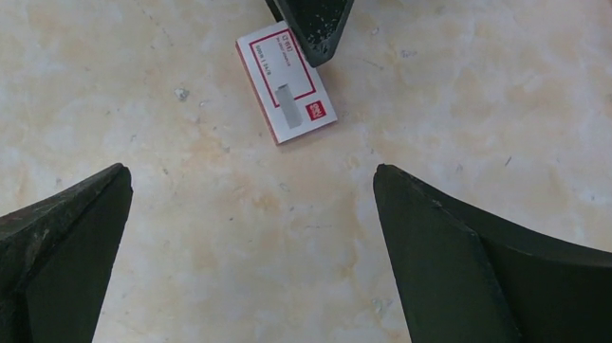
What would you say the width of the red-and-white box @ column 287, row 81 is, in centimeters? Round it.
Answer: Best guess: 4 cm.
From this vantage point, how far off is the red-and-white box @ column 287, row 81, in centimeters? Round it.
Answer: I'd estimate 25 cm.
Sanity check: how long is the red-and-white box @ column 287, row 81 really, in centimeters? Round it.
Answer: Best guess, 7 cm.
